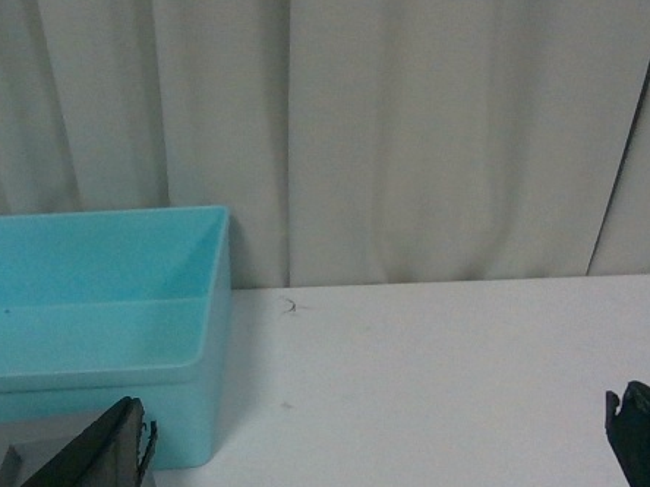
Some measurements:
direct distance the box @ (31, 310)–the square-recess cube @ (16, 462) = 11.2 in.
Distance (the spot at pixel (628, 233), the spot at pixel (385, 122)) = 11.2 in.
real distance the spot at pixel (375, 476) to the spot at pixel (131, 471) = 13.5 in.
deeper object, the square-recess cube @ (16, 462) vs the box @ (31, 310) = The box.
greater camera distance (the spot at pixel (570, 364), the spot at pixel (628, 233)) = The spot at pixel (628, 233).
